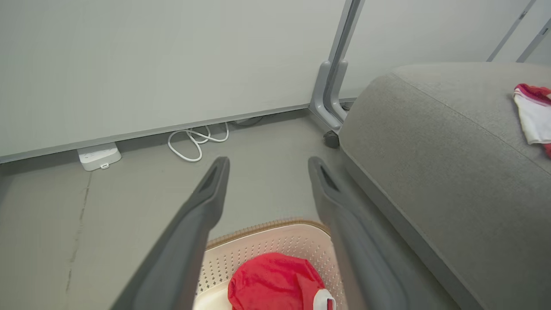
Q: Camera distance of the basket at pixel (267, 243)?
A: approximately 372 mm
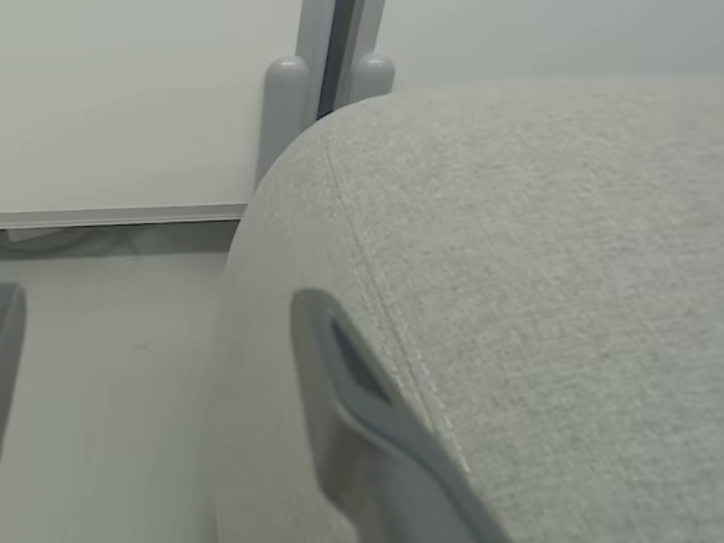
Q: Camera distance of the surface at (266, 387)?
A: approximately 281 mm
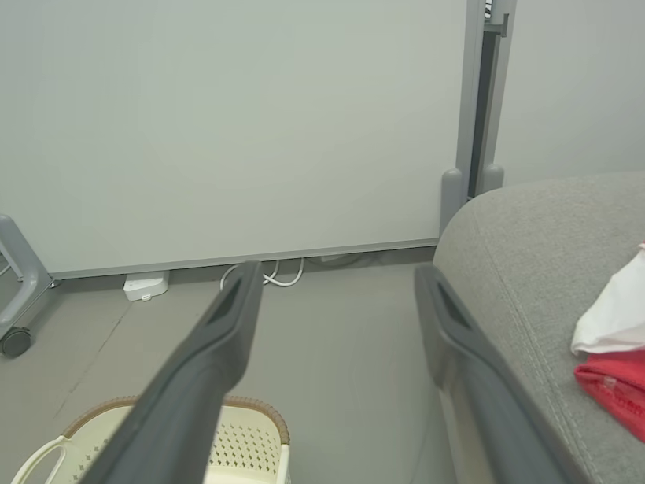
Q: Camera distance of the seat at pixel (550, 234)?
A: approximately 349 mm
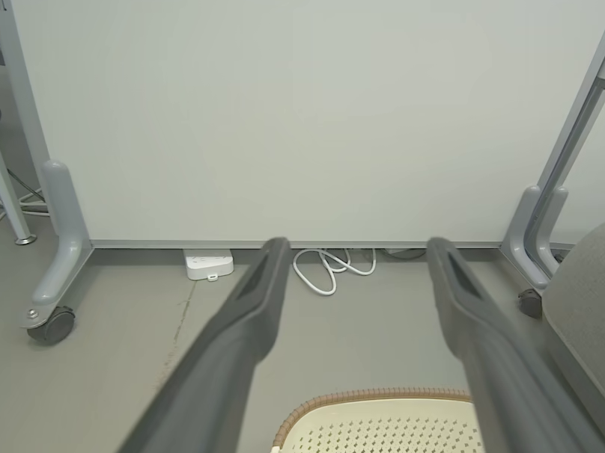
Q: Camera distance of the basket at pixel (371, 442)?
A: approximately 466 mm
